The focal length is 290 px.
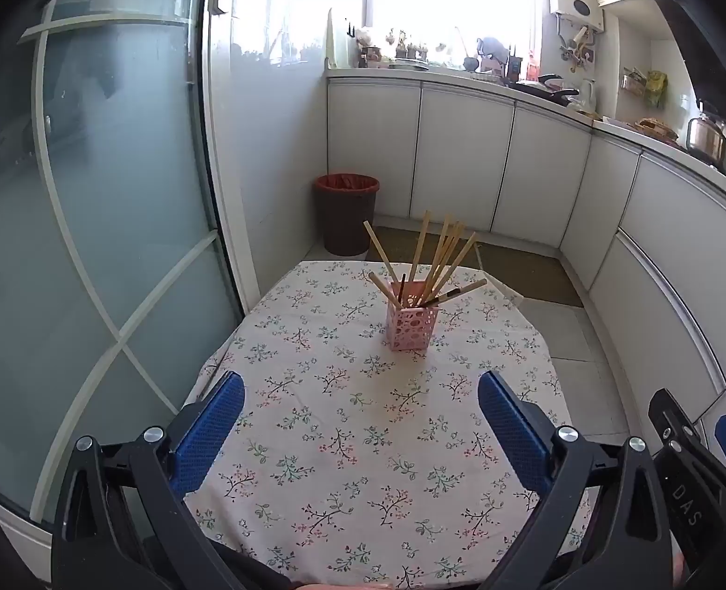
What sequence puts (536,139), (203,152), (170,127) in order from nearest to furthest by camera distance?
1. (170,127)
2. (203,152)
3. (536,139)

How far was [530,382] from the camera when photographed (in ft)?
1.438

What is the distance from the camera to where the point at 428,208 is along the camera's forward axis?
1.287m

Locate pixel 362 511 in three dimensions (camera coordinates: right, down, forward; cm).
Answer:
(0.0, 27.1, 28.5)

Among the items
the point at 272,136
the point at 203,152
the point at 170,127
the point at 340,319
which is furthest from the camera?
the point at 272,136

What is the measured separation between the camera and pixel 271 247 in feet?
2.880

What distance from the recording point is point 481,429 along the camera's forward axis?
0.376 meters

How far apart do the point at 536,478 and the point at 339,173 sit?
1359mm

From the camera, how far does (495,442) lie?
357 millimetres

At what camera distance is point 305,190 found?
1.056 metres

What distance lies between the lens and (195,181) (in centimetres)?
36.9

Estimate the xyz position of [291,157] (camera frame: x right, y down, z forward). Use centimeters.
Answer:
(-24.1, -46.8, 87.6)

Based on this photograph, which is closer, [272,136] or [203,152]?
[203,152]

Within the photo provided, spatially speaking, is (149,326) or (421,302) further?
(421,302)

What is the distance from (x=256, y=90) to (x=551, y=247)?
1.447 metres

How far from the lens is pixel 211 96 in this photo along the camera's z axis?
1.025 ft

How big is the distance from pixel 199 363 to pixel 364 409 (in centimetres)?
29.2

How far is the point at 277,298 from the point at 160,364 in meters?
0.307

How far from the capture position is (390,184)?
1249 millimetres

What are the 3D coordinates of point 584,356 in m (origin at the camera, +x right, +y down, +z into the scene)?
(0.804, 0.223, 0.800)

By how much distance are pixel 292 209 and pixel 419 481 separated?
916mm

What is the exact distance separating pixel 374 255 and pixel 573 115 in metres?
1.124

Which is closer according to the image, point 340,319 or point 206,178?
point 206,178
